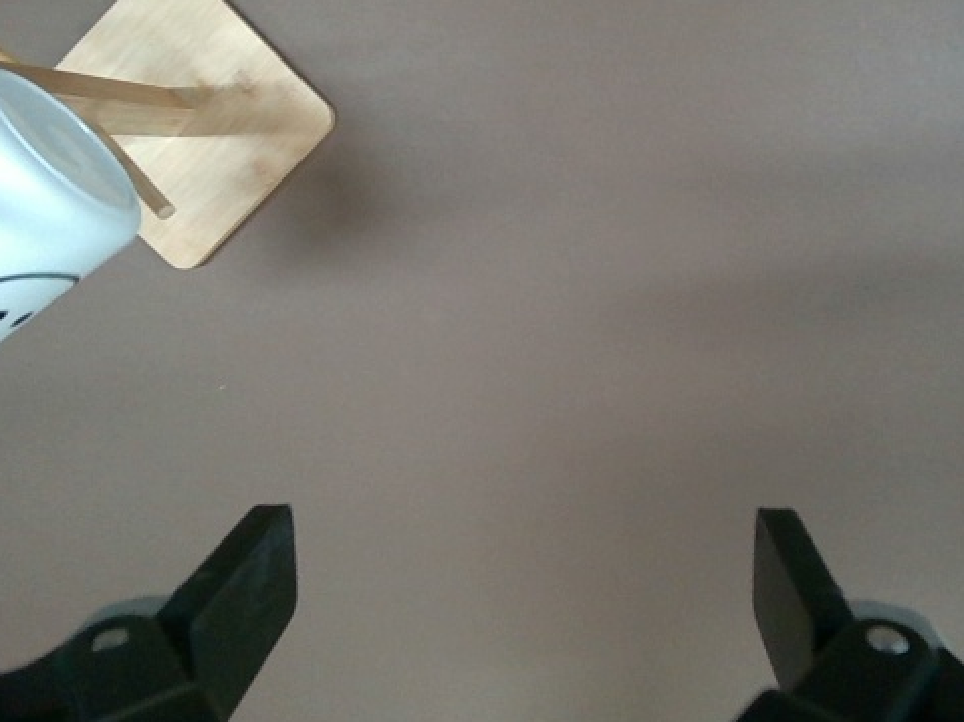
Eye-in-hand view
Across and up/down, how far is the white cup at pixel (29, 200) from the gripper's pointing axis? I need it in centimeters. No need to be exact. You'd move 18 cm left and 7 cm up.
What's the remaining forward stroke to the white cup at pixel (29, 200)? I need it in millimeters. 119 mm forward.
